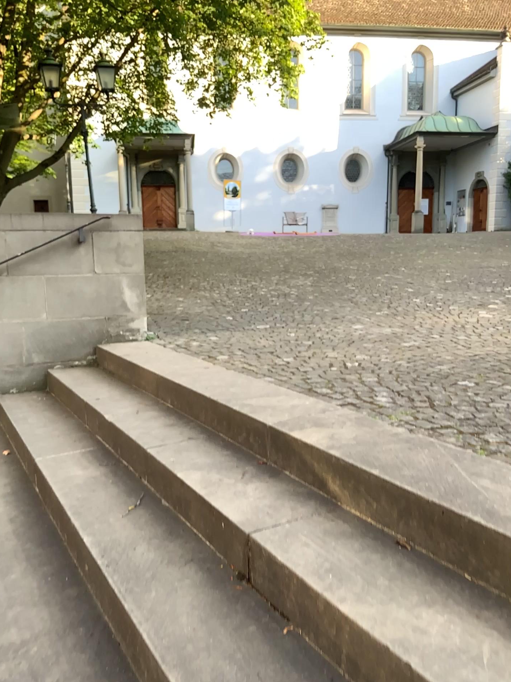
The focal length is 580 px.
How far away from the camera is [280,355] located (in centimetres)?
346

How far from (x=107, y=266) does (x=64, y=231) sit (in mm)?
374

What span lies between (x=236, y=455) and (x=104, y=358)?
5.20 ft

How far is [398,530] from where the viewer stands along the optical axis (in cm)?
153

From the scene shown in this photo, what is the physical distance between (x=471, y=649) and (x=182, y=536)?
0.98 metres

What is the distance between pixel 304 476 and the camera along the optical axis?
76.1 inches

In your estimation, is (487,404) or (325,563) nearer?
(325,563)

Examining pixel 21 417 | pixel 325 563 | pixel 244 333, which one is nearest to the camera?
pixel 325 563

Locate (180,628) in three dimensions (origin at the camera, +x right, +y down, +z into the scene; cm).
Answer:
(-18, 69, 141)

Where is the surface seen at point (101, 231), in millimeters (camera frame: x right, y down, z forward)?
(-1095, -781, 4111)

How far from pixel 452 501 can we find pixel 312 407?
0.85m

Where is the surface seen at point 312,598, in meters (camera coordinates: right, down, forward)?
(0.13, 0.61, 1.38)

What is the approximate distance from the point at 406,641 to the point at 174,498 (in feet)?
3.52

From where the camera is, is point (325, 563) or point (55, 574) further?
point (55, 574)

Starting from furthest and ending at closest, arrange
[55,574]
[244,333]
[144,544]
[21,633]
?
[244,333] > [55,574] > [144,544] > [21,633]

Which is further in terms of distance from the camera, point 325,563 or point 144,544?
point 144,544

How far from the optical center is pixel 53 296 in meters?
4.02

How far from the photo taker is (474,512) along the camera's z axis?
133 centimetres

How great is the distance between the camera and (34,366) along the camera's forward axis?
4.01 meters

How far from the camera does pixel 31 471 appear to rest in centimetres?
284

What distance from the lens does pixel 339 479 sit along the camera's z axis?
181cm

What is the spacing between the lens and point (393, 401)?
94.3 inches

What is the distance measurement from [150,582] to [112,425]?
3.70 feet
